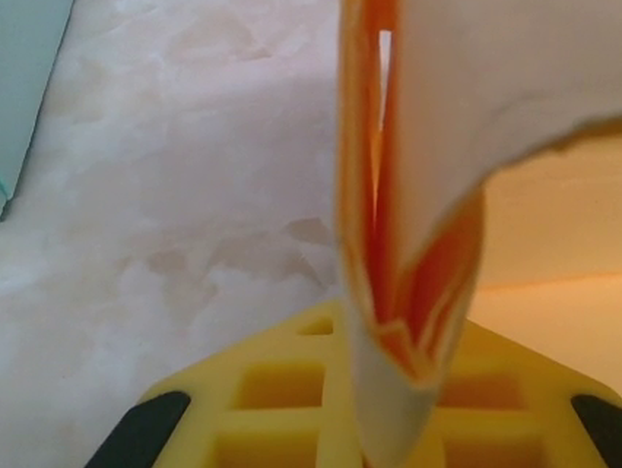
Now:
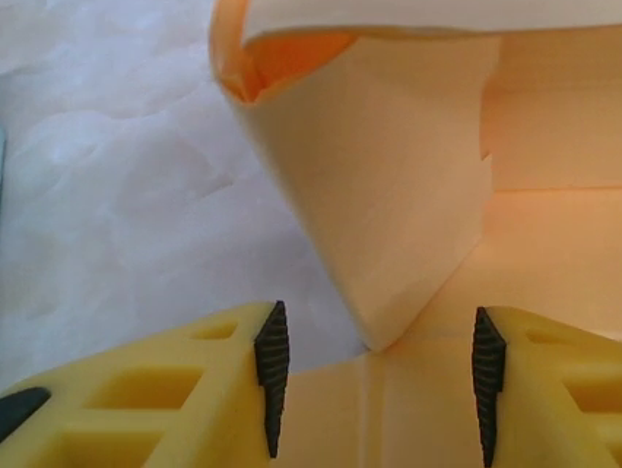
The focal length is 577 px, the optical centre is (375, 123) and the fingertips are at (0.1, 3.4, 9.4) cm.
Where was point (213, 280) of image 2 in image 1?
[237, 126]
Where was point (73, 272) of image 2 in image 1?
[119, 96]
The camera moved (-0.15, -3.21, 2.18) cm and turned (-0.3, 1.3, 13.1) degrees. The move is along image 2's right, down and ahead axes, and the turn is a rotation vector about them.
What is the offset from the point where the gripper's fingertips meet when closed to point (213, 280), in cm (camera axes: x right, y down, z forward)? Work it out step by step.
Match in image 1: (237, 126)
Lens distortion: small
Without the rotation = (237, 126) rotated by (0.3, -1.3, -13.1) degrees = (227, 156)
Disparity in y = 156 − 280 = -124 px
Pixels from centre = 156 − 123 = 33 px
Depth = (focal length × move down − pixels from centre × move ahead) ÷ disparity = (577 × (-3.21) − 33 × 2.18) ÷ (-124) = (-1852.17 − 71.94) ÷ (-124) = -1924.11 ÷ (-124) = 15.5 cm
Right of the camera = (x − centre x) × depth ÷ focal length = (213 − 375) × 15.5 ÷ 577 = -4.4 cm
Down from the camera = (y − centre y) × depth ÷ focal length = (280 − 123) × 15.5 ÷ 577 = 4.2 cm
From the fingertips = (right, down, depth) − fingertips = (-4.4, 4.2, 15.5) − (0.1, 3.4, 9.4) = (-4.5, 0.8, 6.1) cm
Would the fingertips close on that exact spot? no
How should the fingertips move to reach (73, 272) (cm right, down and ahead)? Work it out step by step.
Match in image 1: (119, 96)
Lens distortion: small
Without the rotation = (119, 96) rotated by (0.3, -1.3, -13.1) degrees = (103, 154)
Disparity in y = 154 − 272 = -118 px
Pixels from centre = 154 − 123 = 31 px
Depth = (focal length × move down − pixels from centre × move ahead) ÷ disparity = (577 × (-3.21) − 31 × 2.18) ÷ (-118) = (-1852.17 − 67.58) ÷ (-118) = -1919.75 ÷ (-118) = 16.3 cm
Right of the camera = (x − centre x) × depth ÷ focal length = (73 − 375) × 16.3 ÷ 577 = -8.5 cm
Down from the camera = (y − centre y) × depth ÷ focal length = (272 − 123) × 16.3 ÷ 577 = 4.2 cm
From the fingertips = (right, down, depth) − fingertips = (-8.5, 4.2, 16.3) − (0.1, 3.4, 9.4) = (-8.6, 0.8, 6.9) cm
Would the fingertips close on that exact spot? no
